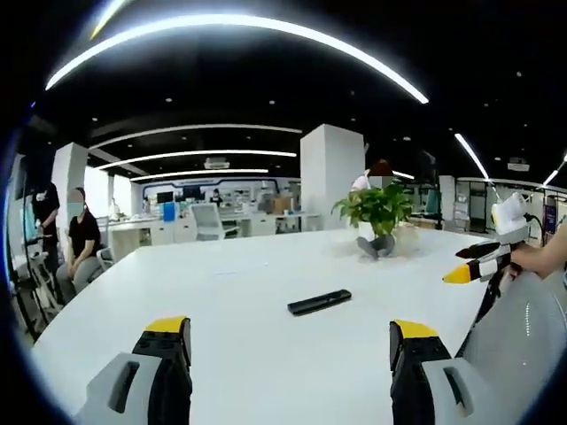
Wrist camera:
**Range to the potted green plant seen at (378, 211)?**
73.4 cm

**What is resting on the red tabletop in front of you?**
The tabletop is white, not red; a slim black object and a plant are on it.

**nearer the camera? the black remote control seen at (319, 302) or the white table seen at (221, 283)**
the black remote control

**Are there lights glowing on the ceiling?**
Yes, long bright strips.

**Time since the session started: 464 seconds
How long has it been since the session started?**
464 seconds

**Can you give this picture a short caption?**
A robot gripper's view across an office table

